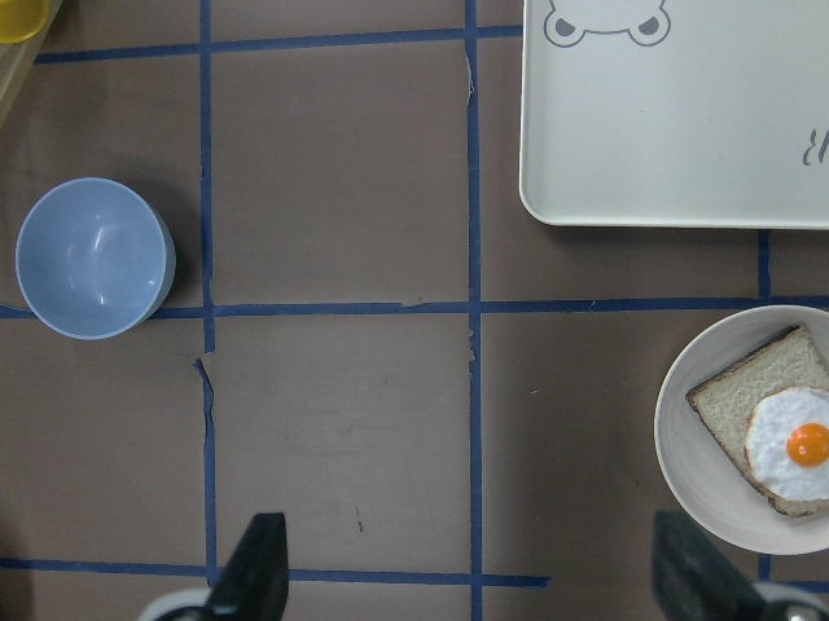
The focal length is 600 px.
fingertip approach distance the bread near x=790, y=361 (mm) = 323
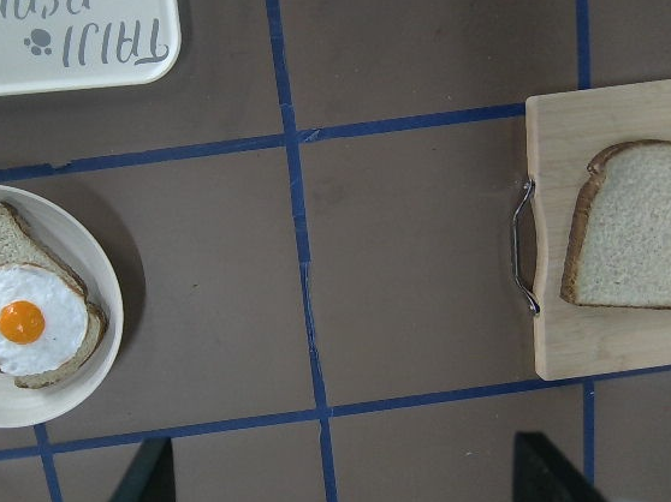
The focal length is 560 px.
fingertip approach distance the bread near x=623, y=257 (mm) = 291
